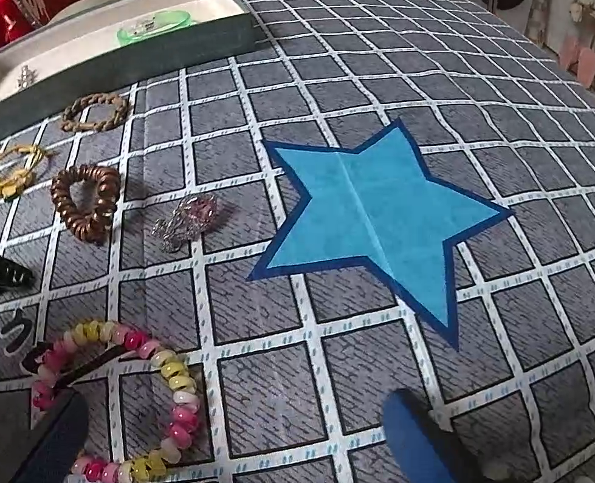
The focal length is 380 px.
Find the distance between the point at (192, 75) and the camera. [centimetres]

25.7cm.

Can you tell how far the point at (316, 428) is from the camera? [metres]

0.115m.

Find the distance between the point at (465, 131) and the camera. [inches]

8.4in.

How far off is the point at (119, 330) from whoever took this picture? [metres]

0.128m.

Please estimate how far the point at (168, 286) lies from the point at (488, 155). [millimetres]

191mm.

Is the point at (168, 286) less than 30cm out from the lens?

Yes.

